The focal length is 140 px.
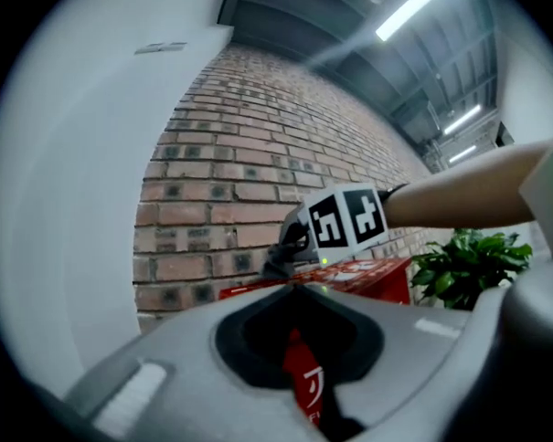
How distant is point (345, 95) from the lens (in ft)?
3.518

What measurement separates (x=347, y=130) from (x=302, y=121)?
0.392 metres

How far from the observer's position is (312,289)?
96mm

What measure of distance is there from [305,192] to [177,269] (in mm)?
398

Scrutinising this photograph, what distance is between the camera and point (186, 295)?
0.242 metres

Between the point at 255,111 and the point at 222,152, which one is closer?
the point at 222,152

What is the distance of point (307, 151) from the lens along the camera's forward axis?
493mm

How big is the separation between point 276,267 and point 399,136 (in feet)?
9.989

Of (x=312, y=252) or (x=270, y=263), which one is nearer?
(x=312, y=252)

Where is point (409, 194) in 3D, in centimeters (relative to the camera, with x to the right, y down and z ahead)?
(15.3, -3.1, 11.8)

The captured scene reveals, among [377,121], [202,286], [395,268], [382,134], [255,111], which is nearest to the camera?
[395,268]

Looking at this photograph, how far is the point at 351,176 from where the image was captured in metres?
0.555

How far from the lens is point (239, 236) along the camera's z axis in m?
0.316

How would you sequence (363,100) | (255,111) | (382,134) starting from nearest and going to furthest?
(255,111)
(382,134)
(363,100)

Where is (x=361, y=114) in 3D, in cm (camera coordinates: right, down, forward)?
(83.9, -107.9, 102.1)

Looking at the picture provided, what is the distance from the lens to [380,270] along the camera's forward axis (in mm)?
194

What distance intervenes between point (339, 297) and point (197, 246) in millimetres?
292

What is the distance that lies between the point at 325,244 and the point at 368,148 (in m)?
0.997

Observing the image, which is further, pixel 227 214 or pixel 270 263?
pixel 227 214

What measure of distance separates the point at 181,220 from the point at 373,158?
41.20 inches

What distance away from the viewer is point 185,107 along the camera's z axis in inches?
14.07

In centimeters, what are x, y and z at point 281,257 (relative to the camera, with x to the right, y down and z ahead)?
(0.8, 6.9, 25.1)

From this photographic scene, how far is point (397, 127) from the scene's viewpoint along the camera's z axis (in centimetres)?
172.2
